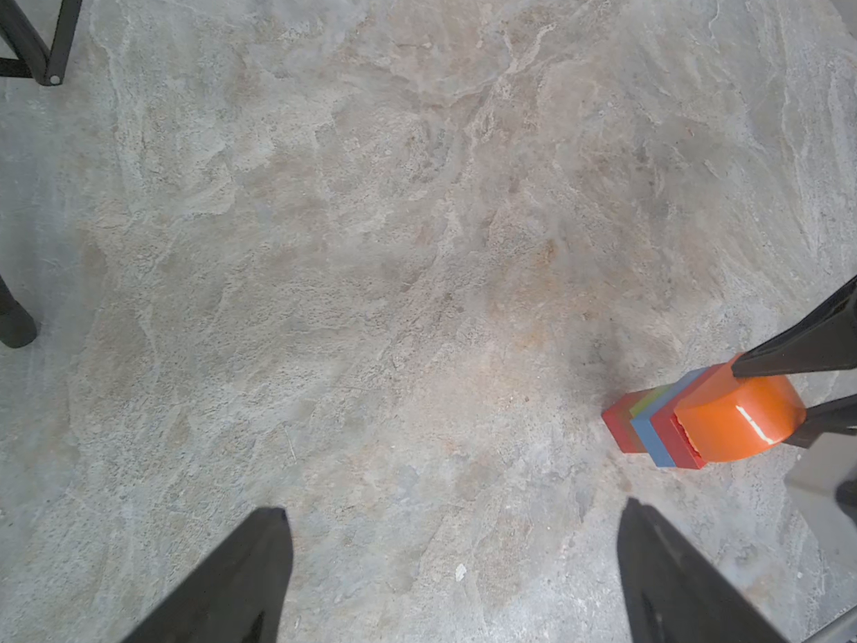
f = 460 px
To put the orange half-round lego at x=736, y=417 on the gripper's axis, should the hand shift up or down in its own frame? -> down
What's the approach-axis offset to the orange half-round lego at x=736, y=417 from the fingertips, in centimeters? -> 12.4
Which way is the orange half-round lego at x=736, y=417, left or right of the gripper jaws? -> right
